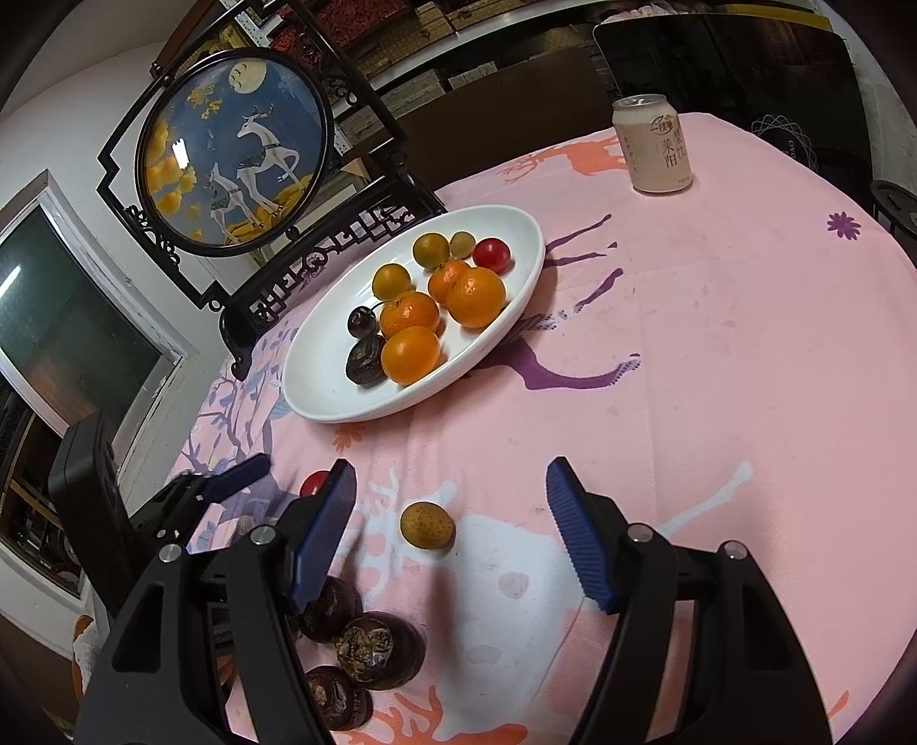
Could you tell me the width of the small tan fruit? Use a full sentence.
For the small tan fruit, the width is 28 mm.
